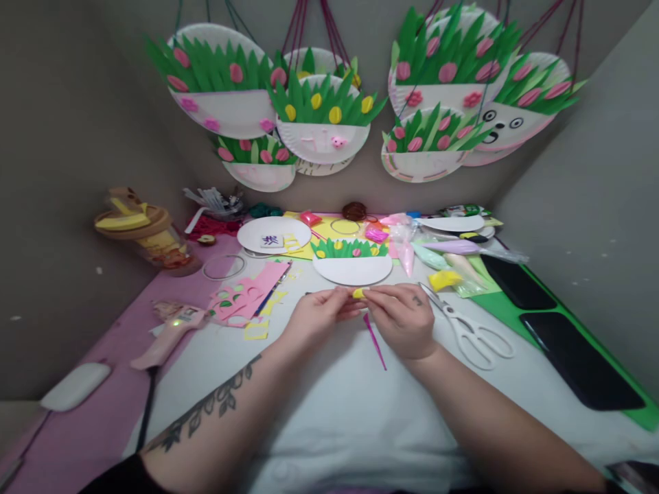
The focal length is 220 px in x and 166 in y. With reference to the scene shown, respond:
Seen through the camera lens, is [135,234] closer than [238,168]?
Yes

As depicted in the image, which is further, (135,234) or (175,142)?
(175,142)

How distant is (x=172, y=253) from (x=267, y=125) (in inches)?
13.69

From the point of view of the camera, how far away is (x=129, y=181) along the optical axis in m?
0.529

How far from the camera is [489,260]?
0.459 metres

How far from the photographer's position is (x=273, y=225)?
0.551m

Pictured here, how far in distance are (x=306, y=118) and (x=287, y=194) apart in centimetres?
23.6

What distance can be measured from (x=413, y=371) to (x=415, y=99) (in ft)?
1.788

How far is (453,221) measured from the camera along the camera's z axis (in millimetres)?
543

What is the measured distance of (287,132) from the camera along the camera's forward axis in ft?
1.344

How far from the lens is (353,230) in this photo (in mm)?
563

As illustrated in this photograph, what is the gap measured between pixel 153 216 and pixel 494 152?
0.664 meters

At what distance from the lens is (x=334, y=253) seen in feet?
1.590

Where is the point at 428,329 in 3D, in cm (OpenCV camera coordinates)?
(11.5, 12.7, 24.6)

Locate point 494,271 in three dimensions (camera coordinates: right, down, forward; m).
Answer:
(0.351, 0.069, 0.443)

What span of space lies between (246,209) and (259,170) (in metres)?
0.152

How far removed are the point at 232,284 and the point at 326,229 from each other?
0.278 meters

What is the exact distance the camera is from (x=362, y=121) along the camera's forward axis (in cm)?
40.2

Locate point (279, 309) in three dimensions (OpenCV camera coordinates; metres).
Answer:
(-0.088, 0.146, 0.387)

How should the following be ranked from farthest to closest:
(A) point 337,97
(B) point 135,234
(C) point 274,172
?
(C) point 274,172 > (A) point 337,97 > (B) point 135,234

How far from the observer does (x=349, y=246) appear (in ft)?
1.646

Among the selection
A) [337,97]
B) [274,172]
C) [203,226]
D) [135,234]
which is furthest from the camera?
[203,226]

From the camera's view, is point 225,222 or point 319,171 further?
point 225,222
